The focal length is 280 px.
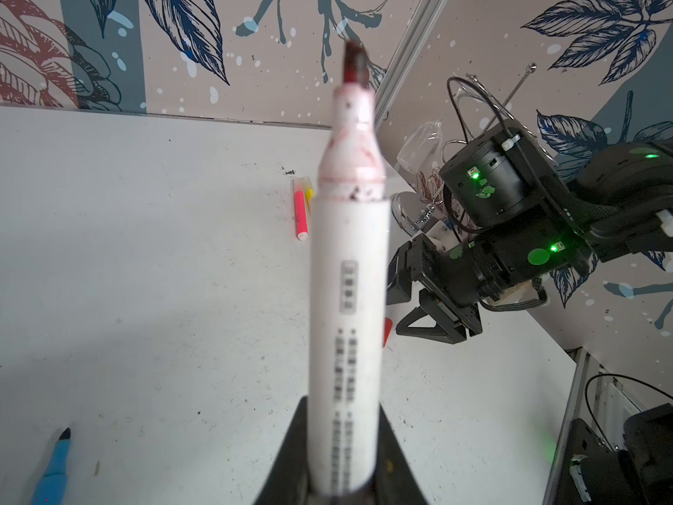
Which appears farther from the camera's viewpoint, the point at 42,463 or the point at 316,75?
the point at 316,75

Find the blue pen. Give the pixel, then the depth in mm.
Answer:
(53, 472), 185 mm

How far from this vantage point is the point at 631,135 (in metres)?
0.47

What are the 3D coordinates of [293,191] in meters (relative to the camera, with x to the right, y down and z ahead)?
(-0.075, -0.101, 0.495)

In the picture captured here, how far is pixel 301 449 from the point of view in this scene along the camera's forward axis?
0.06 metres

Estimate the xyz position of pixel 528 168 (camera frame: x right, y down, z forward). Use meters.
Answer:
(0.146, -0.060, 0.215)

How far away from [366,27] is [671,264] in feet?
2.35

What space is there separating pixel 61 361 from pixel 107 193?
0.19 metres

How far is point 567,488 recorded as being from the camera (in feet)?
1.16

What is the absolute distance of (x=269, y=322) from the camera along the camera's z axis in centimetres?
32.5

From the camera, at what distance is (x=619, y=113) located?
47.8 centimetres

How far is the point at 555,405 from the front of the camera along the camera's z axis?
45.3 cm

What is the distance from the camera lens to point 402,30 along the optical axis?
0.69 metres

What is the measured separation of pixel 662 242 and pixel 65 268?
0.47 meters

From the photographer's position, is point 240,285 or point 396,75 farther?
point 396,75

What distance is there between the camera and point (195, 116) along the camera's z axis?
53.4 centimetres

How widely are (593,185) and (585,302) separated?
1.649ft

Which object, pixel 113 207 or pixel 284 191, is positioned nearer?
pixel 113 207
